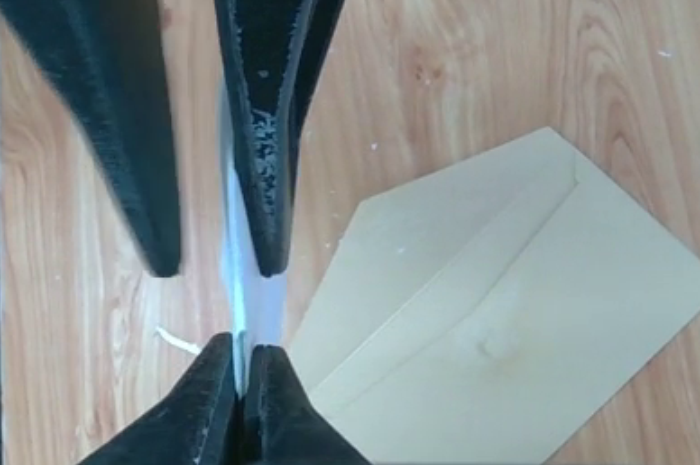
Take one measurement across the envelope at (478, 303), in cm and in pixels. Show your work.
Actual size ≈ 16.6 cm
Edges: (374, 196), (588, 416)
Size in the image = √((588 - 374)² + (416 - 196)²) = 307 px
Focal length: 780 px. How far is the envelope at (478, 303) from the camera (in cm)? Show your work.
Depth = focal length × actual size / size in the image = 780 × 16.6 / 307 = 42.2 cm
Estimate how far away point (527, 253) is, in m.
0.430
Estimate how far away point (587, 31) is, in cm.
45.4
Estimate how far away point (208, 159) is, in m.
0.472
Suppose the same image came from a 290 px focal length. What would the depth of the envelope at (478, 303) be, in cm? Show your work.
Depth = focal length × actual size / size in the image = 290 × 16.6 / 307 = 15.7 cm
